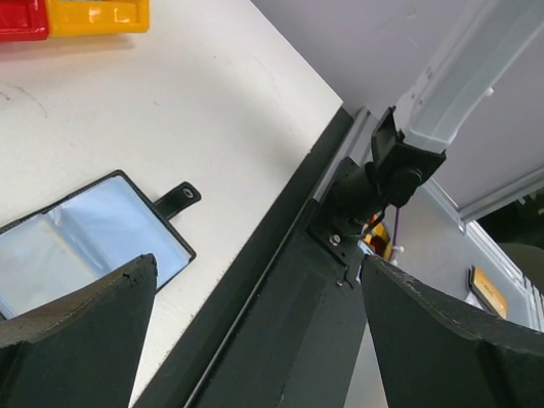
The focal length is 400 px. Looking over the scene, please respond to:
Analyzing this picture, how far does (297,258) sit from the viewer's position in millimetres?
442

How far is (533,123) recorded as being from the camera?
69.1 centimetres

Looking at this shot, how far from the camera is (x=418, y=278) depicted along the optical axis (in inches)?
23.14

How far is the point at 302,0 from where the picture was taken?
2.353ft

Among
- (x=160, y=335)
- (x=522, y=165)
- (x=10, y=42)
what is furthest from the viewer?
(x=522, y=165)

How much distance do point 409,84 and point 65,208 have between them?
2.080ft

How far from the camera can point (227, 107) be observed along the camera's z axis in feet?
1.657

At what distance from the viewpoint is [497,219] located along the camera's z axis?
2.154 m

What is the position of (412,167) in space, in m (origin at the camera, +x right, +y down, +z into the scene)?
(0.152, -0.039, 0.440)

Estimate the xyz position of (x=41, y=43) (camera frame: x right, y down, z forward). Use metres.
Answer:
(-0.213, -0.148, 0.367)

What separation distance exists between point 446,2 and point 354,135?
0.248 metres

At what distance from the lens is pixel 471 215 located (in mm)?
808

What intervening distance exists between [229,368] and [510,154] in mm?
656

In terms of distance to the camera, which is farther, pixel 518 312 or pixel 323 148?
pixel 518 312

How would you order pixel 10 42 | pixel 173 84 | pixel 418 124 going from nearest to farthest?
pixel 10 42 → pixel 418 124 → pixel 173 84

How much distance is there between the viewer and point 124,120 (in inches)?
15.14

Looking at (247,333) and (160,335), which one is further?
(247,333)

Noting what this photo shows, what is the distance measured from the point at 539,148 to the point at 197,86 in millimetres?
600

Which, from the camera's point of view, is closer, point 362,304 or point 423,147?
point 423,147

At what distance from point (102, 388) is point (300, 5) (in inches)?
29.42

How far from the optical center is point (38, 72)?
0.350 meters

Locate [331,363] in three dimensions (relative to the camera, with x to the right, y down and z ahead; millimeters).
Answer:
(58, 157, 391)

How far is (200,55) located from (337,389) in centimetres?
42.5
